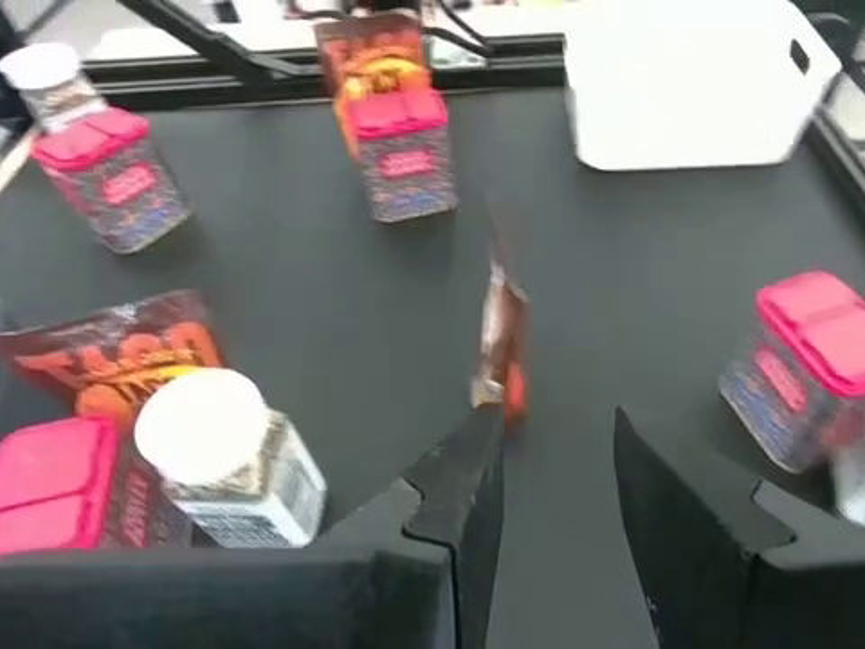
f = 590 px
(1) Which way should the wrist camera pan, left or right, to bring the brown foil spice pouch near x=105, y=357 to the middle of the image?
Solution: left
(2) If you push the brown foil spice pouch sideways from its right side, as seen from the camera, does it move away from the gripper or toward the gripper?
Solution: away from the gripper
